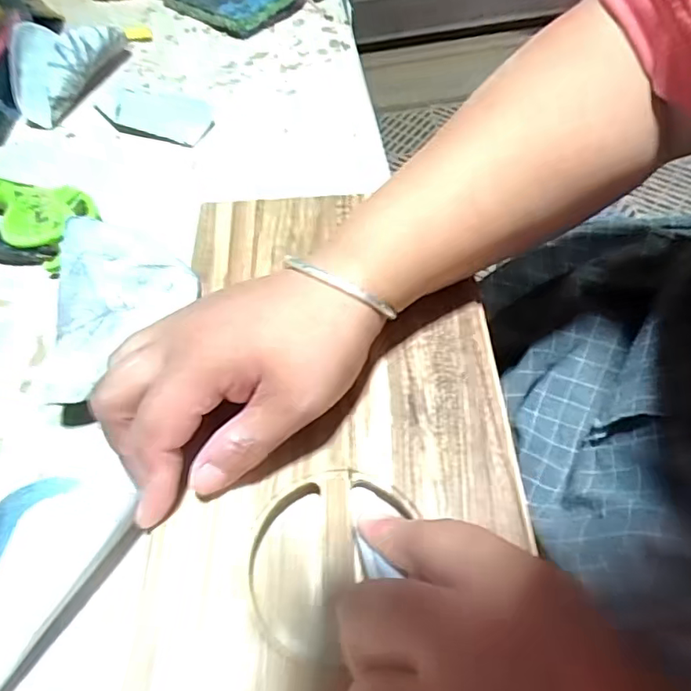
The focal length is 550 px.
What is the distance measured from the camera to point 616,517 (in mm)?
284

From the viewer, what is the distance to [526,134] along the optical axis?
0.244 metres

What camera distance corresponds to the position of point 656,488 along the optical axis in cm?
27.7

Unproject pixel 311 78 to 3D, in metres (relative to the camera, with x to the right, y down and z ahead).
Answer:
(-0.027, -0.215, 0.445)

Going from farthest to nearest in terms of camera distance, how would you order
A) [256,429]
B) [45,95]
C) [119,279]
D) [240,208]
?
[45,95] → [240,208] → [119,279] → [256,429]

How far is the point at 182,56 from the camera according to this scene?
1.576 feet

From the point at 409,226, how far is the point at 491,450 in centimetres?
10.5

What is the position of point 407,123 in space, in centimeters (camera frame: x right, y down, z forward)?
(18.2, -65.7, 163.8)

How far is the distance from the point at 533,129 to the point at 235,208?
179 millimetres

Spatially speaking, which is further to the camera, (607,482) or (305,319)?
(607,482)

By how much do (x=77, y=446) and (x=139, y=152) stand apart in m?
0.237

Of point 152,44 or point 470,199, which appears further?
point 152,44

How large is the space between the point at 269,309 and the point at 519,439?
0.758 feet

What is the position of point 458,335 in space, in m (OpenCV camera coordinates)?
(0.056, -0.005, 0.276)

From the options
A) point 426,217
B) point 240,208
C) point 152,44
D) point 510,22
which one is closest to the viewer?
point 426,217

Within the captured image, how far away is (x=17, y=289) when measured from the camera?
0.342 metres

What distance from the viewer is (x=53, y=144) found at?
1.389 ft

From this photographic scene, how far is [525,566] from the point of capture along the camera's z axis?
163mm

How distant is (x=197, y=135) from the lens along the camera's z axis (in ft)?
1.341

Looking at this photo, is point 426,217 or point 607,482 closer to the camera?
point 426,217

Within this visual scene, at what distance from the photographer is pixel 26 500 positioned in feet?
0.790

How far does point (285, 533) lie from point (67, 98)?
1.273 ft

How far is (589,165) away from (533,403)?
0.185 meters
